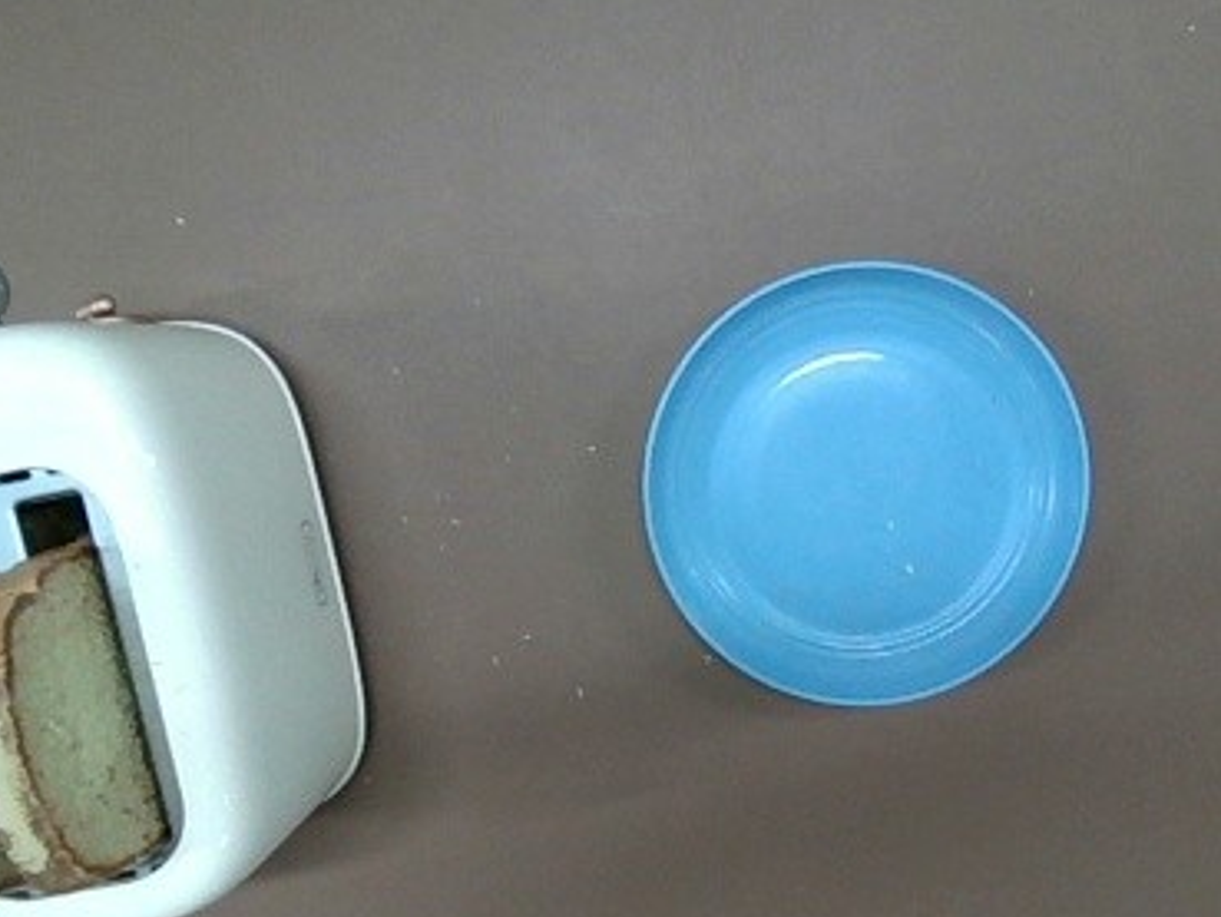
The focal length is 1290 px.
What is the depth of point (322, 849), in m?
0.627
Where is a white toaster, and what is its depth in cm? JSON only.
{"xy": [226, 554], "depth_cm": 47.5}
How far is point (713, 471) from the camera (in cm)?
58.9
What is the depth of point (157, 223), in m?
0.587
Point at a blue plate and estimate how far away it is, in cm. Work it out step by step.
Location: (865, 478)
Endpoints: (643, 484), (1090, 484)
Apparent size = 1090 - 643 = 447 px
Real size ~ 20.1 cm
Distance = focal length * real size / apparent size = 1290 * 20.1 / 447 = 58.0 cm
